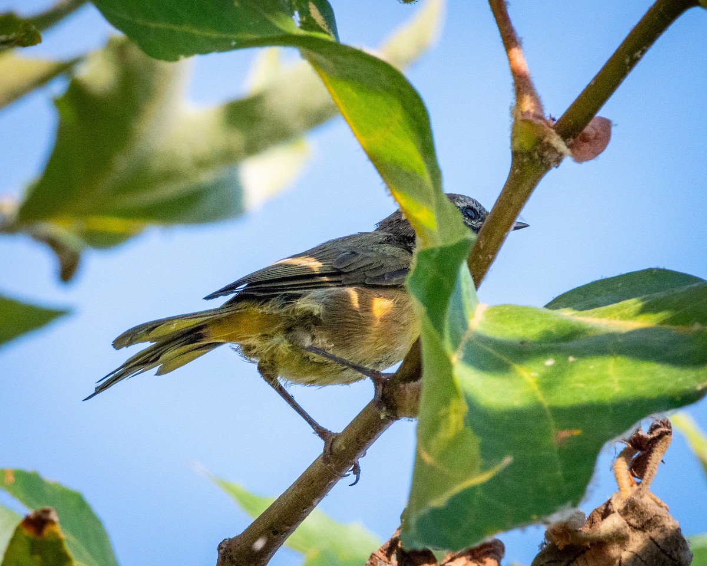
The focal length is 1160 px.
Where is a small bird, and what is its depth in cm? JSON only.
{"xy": [303, 314], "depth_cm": 29.3}
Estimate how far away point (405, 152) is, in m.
0.159
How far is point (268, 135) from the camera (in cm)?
17.5
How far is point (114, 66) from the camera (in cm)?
17.1
